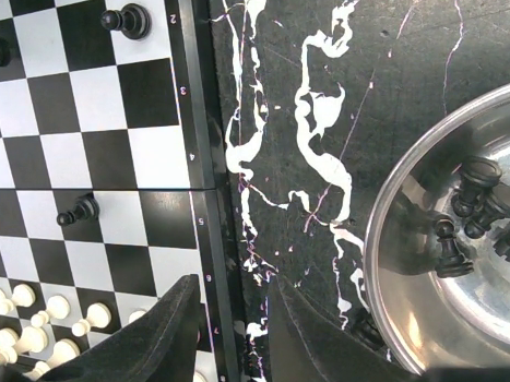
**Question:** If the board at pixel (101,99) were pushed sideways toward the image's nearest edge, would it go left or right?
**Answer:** left

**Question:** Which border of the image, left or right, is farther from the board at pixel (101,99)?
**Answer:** right

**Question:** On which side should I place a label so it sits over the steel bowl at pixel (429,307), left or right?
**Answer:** right

